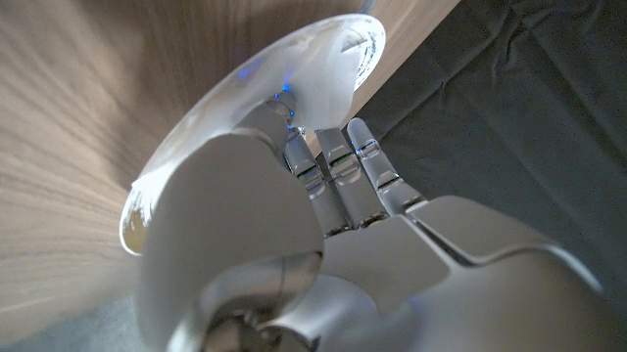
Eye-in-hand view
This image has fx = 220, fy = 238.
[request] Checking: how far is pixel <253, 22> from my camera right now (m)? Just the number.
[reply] 0.111
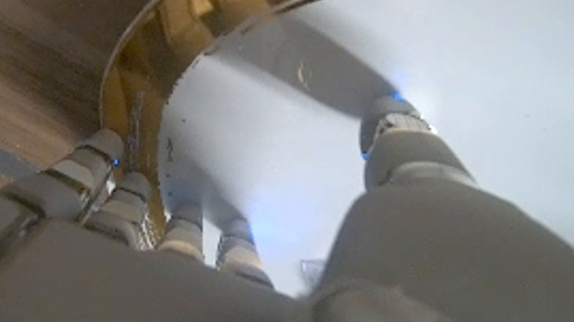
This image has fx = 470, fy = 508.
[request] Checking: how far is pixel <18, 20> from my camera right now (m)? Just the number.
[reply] 0.135
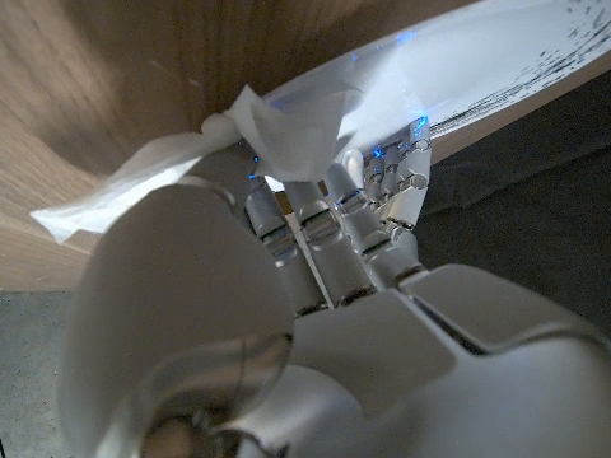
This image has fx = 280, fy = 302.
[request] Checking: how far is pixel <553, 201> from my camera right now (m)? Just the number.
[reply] 0.497
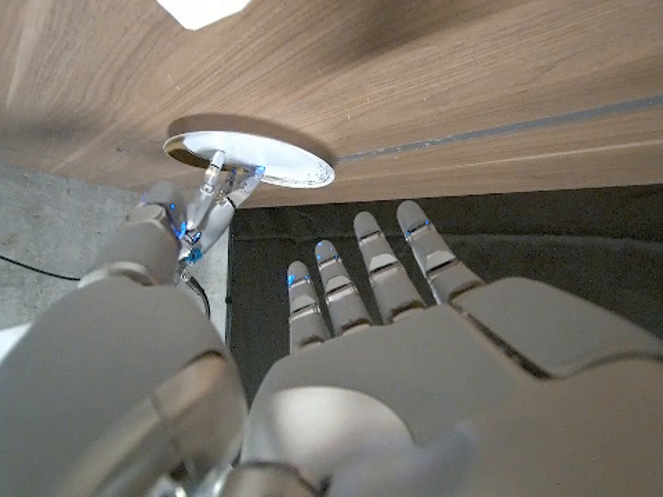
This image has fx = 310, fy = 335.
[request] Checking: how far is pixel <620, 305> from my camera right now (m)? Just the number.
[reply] 0.454
